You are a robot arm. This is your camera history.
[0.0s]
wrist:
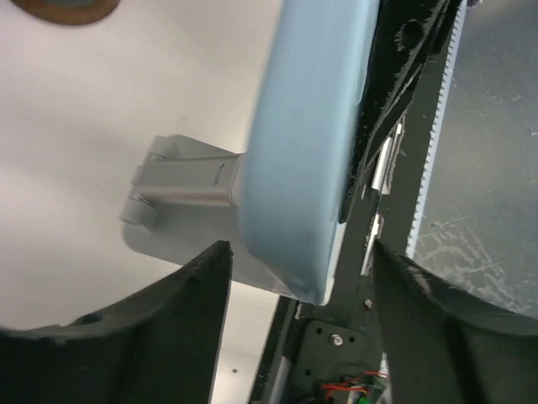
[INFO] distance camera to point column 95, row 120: 0.317 m
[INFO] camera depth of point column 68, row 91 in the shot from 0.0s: 0.312 m
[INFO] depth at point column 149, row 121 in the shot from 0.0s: 0.331 m
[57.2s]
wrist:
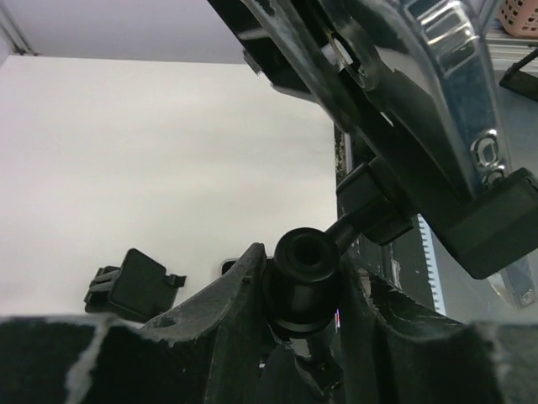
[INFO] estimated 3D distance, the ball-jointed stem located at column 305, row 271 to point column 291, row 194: 0.502 m
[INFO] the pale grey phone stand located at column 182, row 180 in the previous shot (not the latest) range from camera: 0.153 m
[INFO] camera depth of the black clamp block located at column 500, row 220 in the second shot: 0.112 m
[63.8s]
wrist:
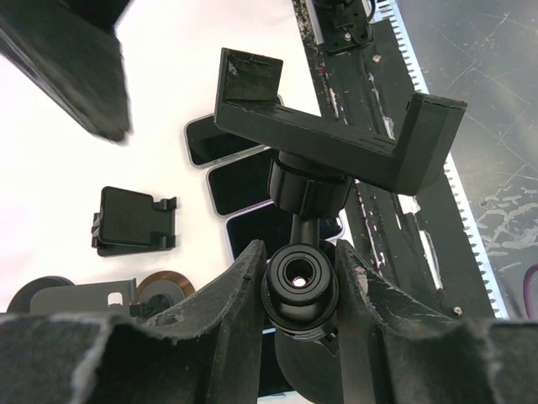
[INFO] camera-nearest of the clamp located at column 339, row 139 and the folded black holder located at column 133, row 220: the clamp
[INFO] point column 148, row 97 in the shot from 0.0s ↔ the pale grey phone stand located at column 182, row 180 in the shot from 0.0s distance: 0.210 m
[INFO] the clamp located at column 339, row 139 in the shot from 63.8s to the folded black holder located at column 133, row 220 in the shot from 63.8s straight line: 0.418 m
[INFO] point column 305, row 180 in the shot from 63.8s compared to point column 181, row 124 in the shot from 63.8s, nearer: point column 305, row 180 in the shot from 63.8s
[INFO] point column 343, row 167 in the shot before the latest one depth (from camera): 0.640 m
